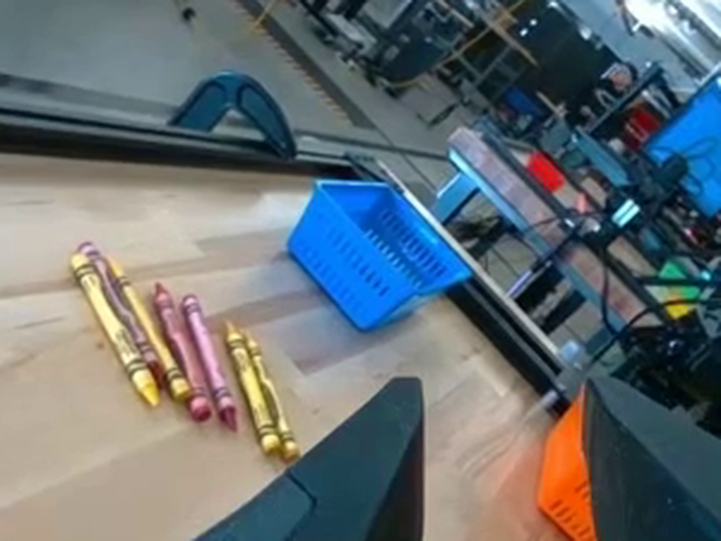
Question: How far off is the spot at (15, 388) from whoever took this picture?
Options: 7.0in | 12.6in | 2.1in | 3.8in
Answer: 12.6in

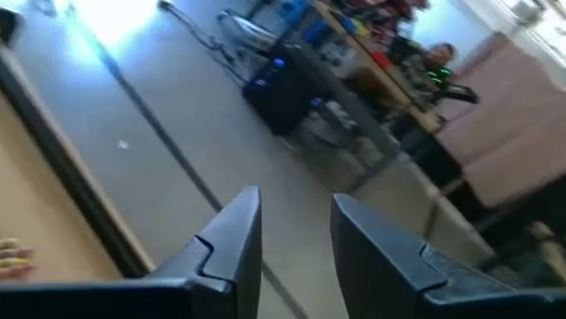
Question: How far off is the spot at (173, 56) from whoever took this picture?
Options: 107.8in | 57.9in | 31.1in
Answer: 107.8in

